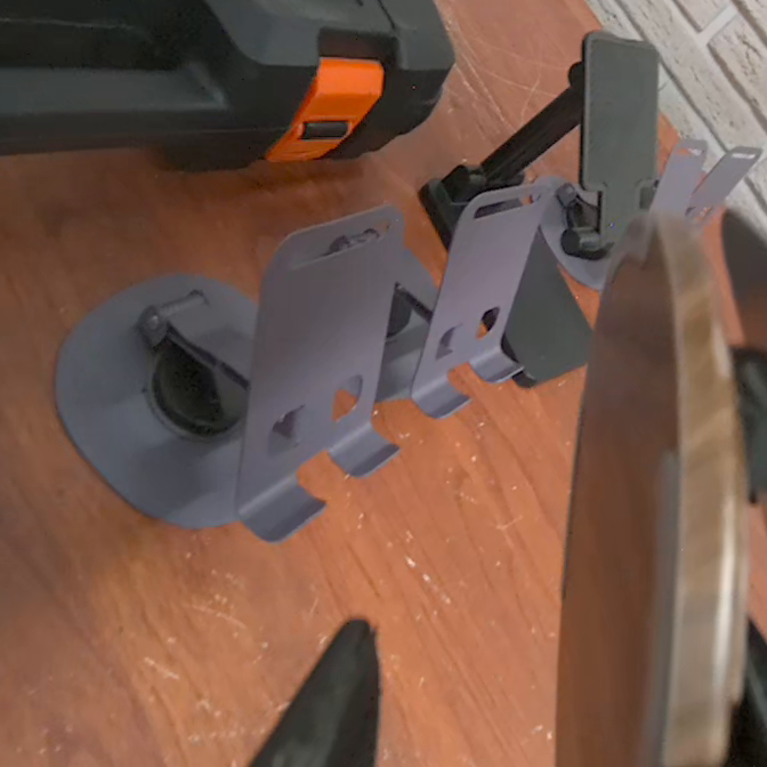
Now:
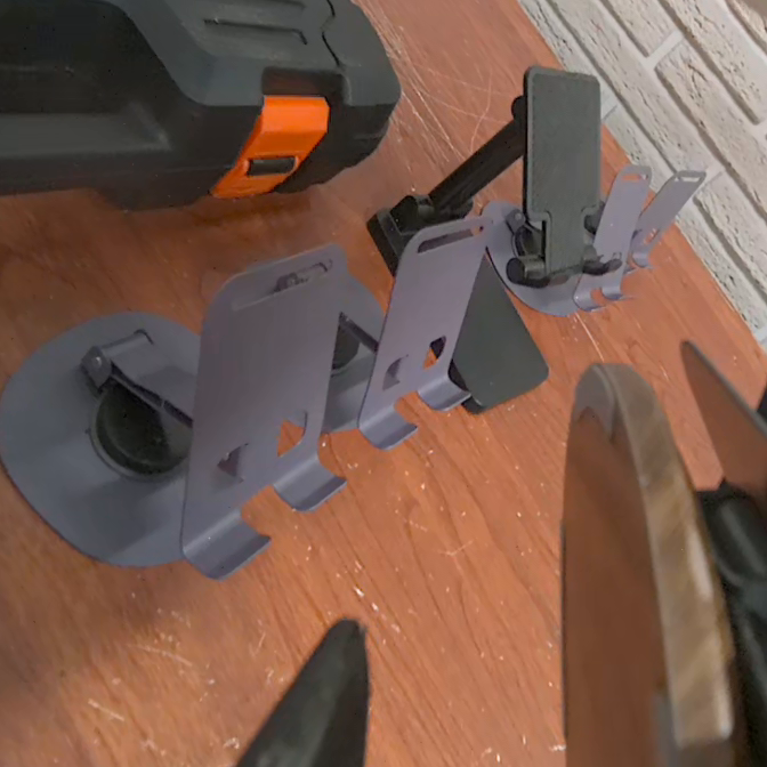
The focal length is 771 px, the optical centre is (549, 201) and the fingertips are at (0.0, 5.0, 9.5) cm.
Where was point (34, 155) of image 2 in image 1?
[93, 111]
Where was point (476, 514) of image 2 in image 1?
[527, 488]
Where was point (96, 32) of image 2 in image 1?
out of view
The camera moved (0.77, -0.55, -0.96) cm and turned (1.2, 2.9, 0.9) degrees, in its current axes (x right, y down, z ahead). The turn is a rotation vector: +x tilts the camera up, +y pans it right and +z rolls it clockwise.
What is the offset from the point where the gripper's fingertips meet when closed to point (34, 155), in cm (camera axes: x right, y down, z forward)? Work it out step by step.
Match in image 1: (93, 111)
Lens distortion: small, but non-square pixels can throw off triangulation
Estimated depth ~ 24.3 cm
Right of the camera = (x - centre x) * depth / focal length = (34 - 549) * 24.3 / 771 = -16.2 cm
Down from the camera = (y - centre y) * depth / focal length = (155 - 201) * 24.3 / 771 = -1.4 cm
From the fingertips = (right, down, depth) - fingertips = (-16.2, -1.4, 24.3) - (0.0, 5.0, 9.5) = (-16.2, -6.4, 14.8) cm
Between the fingers? no
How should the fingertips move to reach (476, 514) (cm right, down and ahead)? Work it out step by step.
Match in image 1: (527, 488)
Lens distortion: small
Without the rotation = (527, 488) rotated by (-1.2, -2.9, -0.9) degrees = (492, 508)
Disparity in x = 492 - 476 = 16 px
Pixels from centre = 492 - 549 = -57 px
Depth = (focal length * move right - pixels from centre * move ahead) / disparity = (771 * 0.77 - (-57) * (-0.96)) / 16 = (593.67 - 54.72) / 16 = 538.95 / 16 = 33.7 cm
Right of the camera ~ -3.2 cm
Down from the camera ~ 12.8 cm
From the fingertips = (right, down, depth) - fingertips = (-3.2, 12.8, 33.7) - (0.0, 5.0, 9.5) = (-3.2, 7.8, 24.2) cm
Between the fingers? no
